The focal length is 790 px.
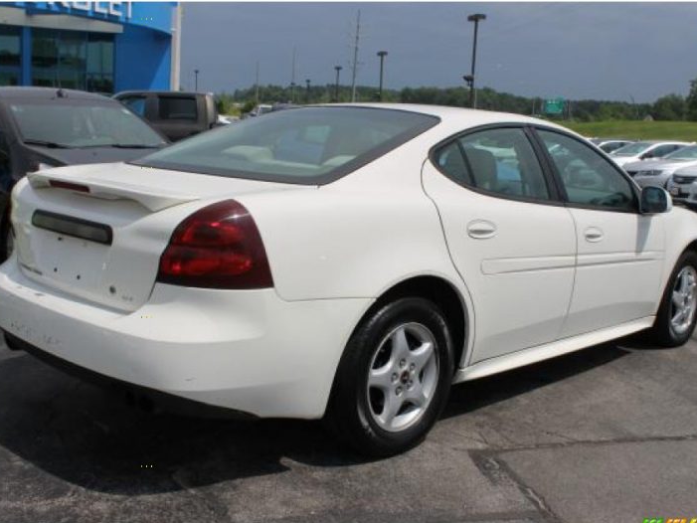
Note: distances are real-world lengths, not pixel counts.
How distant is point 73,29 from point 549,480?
3807cm

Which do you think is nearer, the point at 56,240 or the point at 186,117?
the point at 56,240

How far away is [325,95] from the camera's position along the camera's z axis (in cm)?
6407

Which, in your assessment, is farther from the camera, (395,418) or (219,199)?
(395,418)

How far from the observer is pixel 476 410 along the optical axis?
4131mm

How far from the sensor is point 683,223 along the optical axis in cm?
529

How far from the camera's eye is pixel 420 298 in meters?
3.40

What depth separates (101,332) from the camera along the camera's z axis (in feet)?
9.40

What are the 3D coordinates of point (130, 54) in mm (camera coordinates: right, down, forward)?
(-10640, -10128, 38640)

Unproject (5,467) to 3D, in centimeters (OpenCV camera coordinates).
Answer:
(-137, 83, 315)

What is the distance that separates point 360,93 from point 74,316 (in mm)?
62992

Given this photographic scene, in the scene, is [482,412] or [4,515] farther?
[482,412]

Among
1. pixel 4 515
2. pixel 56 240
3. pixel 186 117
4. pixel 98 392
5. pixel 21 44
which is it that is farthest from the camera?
pixel 21 44

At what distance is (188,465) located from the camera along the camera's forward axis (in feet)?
10.7

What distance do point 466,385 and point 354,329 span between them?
1.62 metres

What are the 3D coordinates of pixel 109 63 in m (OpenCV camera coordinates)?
(-11.67, -9.70, 38.66)

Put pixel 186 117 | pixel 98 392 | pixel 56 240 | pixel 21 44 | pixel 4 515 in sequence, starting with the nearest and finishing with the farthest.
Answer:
pixel 4 515 < pixel 56 240 < pixel 98 392 < pixel 186 117 < pixel 21 44

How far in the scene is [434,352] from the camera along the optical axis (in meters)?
3.53

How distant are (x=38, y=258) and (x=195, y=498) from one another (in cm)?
125

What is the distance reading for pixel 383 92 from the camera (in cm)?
5604

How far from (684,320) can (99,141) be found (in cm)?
488

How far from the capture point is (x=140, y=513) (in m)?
2.85

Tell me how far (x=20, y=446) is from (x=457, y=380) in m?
1.98
